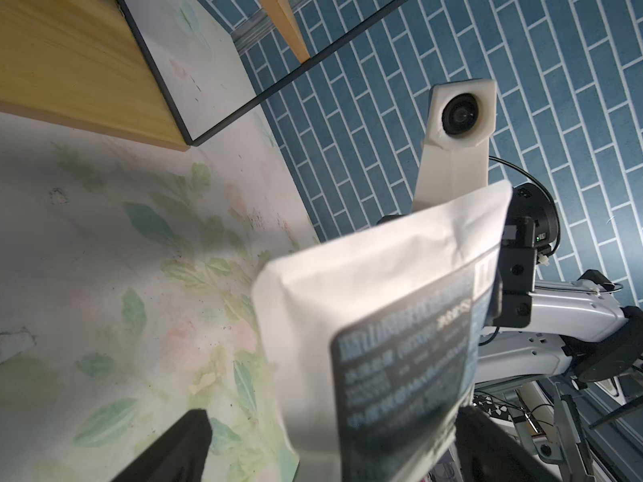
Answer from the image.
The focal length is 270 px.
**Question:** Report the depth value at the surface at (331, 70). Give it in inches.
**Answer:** That's 26.9 inches.

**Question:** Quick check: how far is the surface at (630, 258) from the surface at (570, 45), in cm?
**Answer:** 45.4 centimeters or so.

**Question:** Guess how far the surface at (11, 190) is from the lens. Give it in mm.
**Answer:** About 168 millimeters from the camera.

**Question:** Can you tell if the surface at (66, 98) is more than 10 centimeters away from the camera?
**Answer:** Yes.

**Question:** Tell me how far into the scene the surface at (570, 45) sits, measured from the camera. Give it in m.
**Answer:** Roughly 0.567 meters.

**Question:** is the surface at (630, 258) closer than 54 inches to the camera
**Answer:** Yes.

